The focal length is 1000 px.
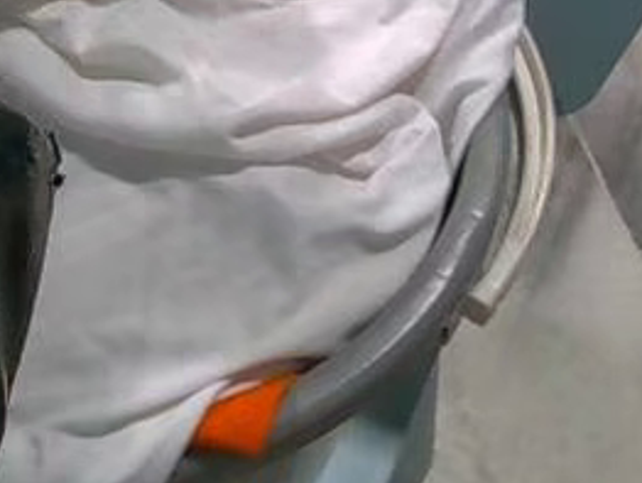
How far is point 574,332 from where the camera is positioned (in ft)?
3.274

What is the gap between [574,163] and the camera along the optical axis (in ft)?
3.672

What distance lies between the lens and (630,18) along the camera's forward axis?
1.562 feet

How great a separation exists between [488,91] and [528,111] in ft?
0.068

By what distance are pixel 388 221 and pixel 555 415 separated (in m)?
0.673

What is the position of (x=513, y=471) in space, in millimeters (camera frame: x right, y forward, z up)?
(171, 913, -203)

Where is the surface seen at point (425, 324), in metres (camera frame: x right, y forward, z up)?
(0.032, 0.312, -0.025)

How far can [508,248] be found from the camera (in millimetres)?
344

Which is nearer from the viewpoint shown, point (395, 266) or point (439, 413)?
point (395, 266)

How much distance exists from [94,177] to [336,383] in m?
0.095

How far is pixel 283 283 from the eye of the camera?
30.1 cm

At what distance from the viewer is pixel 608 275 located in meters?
1.039

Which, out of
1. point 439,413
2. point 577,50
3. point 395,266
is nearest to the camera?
point 395,266

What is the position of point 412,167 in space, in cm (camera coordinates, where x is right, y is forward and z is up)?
(3.1, 34.1, 2.6)

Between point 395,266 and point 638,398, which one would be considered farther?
point 638,398

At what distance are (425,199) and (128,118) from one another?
0.338 ft

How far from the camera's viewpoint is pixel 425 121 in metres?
0.356

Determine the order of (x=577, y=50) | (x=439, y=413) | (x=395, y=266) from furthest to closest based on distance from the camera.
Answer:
1. (x=439, y=413)
2. (x=577, y=50)
3. (x=395, y=266)

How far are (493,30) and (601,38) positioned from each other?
13.5 centimetres

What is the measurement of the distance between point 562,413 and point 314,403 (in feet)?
2.333

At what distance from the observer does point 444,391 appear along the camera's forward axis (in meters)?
0.949

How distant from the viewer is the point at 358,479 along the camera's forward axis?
1.972ft

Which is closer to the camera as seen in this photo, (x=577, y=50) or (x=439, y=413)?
(x=577, y=50)
